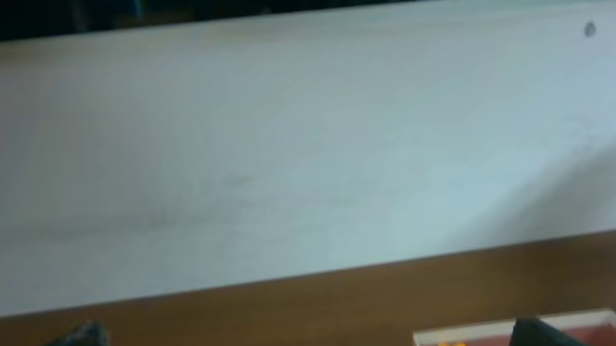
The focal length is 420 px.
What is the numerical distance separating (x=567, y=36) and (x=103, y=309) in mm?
782

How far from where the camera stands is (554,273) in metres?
0.60

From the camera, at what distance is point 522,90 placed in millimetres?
607

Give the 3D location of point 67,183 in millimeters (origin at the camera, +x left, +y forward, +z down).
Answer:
(327, 570, 14)

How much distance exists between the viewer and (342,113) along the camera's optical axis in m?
0.59

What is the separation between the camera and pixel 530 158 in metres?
0.64

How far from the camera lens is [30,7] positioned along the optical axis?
1.661 feet

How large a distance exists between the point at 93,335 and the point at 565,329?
42.8cm

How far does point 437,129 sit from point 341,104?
149 millimetres

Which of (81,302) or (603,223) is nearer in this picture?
(81,302)

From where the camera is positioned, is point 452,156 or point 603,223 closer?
point 452,156

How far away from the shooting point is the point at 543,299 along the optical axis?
1.779ft

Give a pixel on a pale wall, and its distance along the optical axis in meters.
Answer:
(288, 154), 0.594 meters

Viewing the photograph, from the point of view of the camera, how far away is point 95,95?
0.54m

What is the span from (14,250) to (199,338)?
301mm

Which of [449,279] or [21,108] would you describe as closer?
[21,108]

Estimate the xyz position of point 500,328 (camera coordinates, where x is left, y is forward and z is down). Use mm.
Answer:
(-182, 382, 147)

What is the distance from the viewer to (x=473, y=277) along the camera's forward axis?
0.61m
